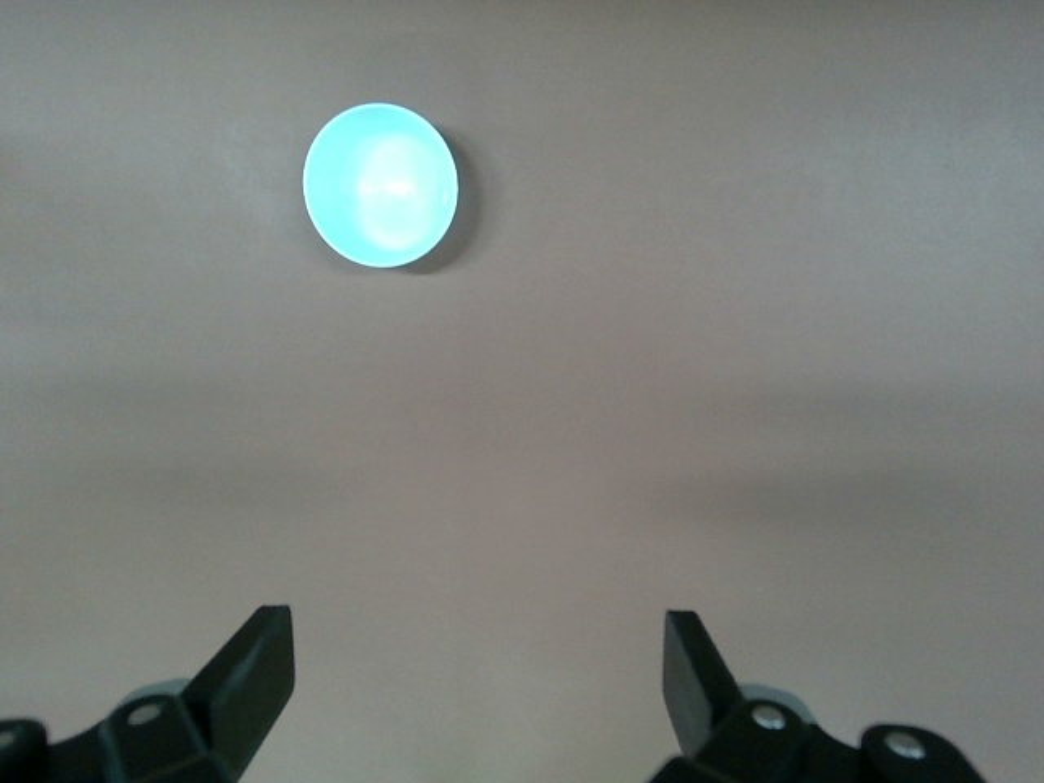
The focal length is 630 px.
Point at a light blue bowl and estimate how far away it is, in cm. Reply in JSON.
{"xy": [379, 163], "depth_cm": 51.1}
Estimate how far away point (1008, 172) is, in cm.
48.9
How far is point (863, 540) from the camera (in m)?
0.558
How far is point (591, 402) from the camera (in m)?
0.549
